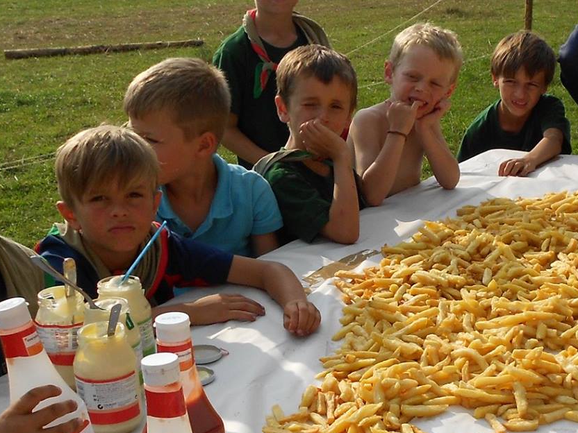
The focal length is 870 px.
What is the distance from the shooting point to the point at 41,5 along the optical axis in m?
22.3

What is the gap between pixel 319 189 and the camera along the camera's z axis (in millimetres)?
3929

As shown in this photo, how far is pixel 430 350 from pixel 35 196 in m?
6.91

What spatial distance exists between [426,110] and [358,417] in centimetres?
243

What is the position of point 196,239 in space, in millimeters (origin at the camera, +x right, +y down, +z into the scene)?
(-366, 101, 3751)

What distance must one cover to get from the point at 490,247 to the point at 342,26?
1417 cm

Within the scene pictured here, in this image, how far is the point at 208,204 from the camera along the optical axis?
12.4 ft

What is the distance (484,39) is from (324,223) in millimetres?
12009

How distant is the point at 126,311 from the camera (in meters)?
2.25

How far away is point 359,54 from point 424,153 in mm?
9826

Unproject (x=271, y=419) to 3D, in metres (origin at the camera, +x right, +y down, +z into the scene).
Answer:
(-0.05, 0.56, 2.41)

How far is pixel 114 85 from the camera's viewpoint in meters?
13.5

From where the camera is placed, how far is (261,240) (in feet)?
12.7

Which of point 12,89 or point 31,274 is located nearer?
point 31,274

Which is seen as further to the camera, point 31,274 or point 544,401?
point 31,274

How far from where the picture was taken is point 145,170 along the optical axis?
2977 mm

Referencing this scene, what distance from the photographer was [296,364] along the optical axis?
2707 millimetres

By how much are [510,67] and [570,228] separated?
68.8 inches

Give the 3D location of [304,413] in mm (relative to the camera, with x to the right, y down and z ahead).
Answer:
(43, 548, 2413)

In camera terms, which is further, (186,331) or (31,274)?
(31,274)

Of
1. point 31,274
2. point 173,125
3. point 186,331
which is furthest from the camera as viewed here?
point 173,125

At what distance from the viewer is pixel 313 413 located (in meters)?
2.42

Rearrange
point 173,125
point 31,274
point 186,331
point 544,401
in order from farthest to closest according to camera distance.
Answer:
point 173,125 > point 31,274 > point 544,401 > point 186,331
